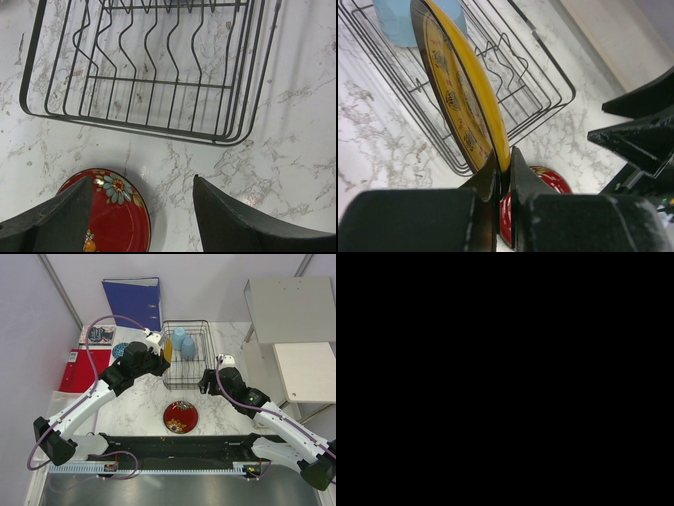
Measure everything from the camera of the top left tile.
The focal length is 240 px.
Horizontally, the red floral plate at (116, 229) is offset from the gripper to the left.
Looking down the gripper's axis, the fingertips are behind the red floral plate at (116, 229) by 5cm.
